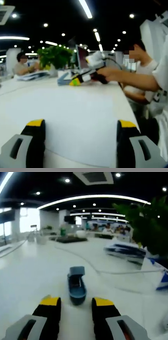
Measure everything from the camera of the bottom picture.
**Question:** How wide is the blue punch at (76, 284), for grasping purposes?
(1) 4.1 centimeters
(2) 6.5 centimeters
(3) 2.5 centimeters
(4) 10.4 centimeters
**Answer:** (3) 2.5 centimeters

